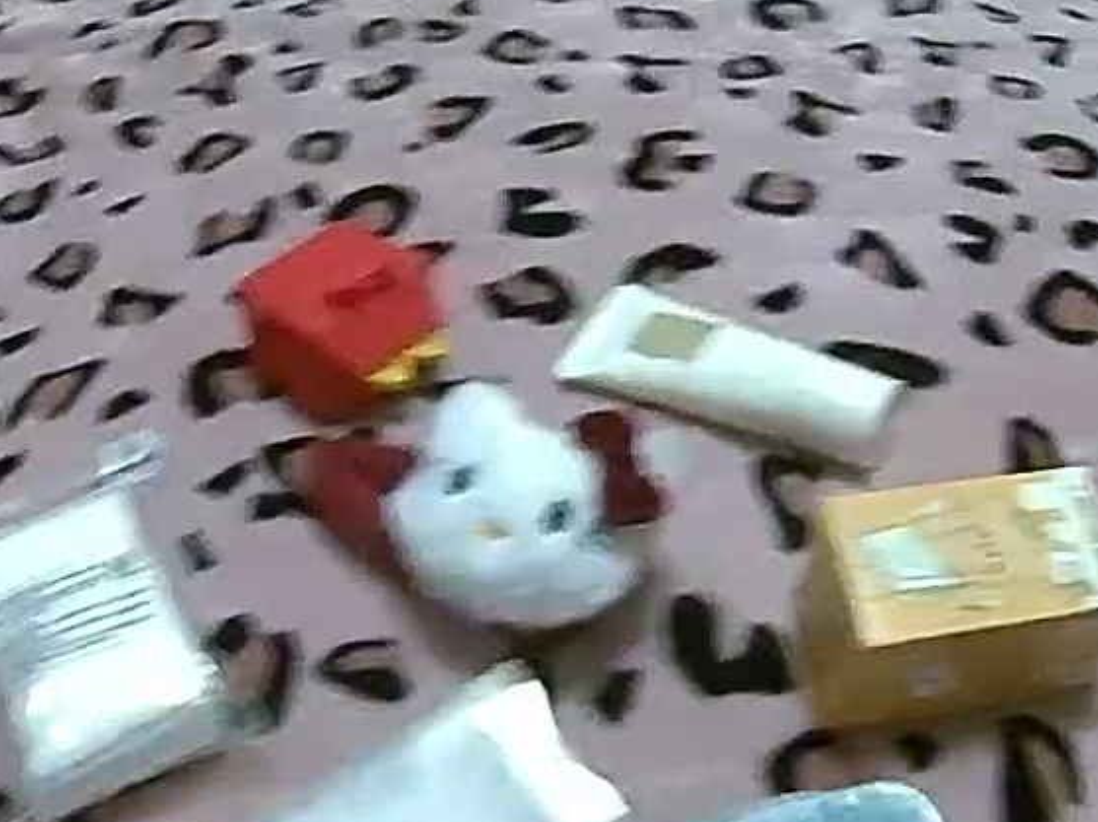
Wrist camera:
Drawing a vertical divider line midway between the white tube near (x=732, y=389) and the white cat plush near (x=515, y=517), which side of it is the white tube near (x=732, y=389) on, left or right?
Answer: right
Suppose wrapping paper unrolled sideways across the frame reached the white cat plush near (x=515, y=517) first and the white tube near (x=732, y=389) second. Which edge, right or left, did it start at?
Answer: left
